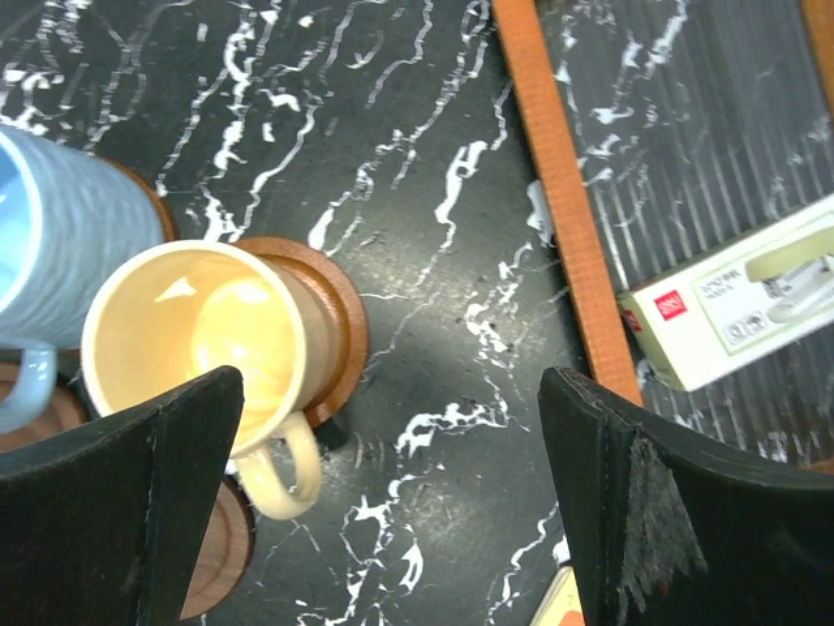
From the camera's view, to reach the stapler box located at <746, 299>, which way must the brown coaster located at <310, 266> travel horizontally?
right
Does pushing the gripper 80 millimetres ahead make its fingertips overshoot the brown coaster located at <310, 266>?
no
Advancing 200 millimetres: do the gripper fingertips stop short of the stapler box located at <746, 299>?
no
